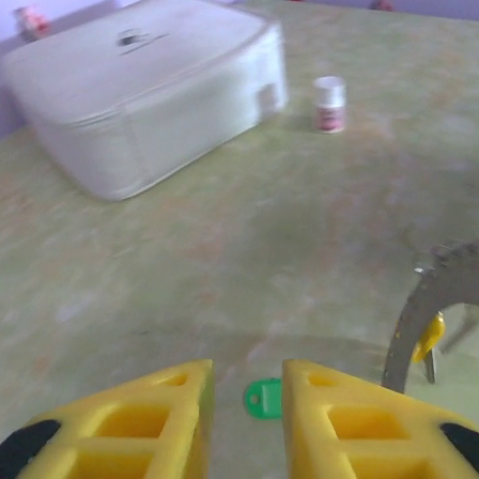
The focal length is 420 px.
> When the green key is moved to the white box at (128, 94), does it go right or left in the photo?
left
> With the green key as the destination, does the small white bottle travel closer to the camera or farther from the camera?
closer
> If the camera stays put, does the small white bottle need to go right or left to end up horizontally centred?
left
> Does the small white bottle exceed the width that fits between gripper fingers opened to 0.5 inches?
yes
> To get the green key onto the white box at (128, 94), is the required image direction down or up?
up
